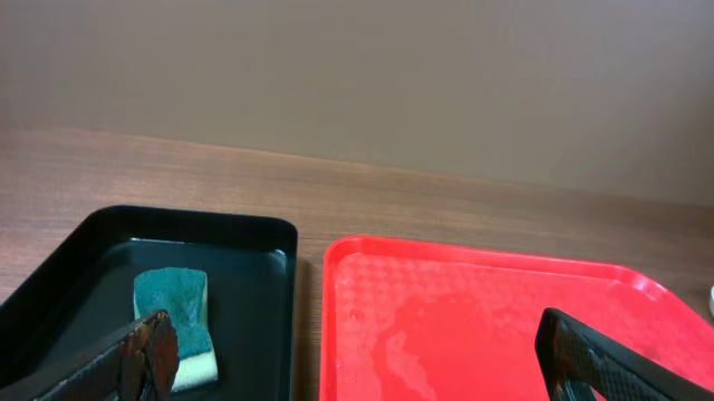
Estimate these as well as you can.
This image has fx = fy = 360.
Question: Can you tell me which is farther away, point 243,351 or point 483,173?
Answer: point 483,173

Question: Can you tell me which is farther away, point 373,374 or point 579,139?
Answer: point 579,139

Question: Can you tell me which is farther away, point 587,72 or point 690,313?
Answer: point 587,72

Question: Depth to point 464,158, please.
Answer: 64.3 cm

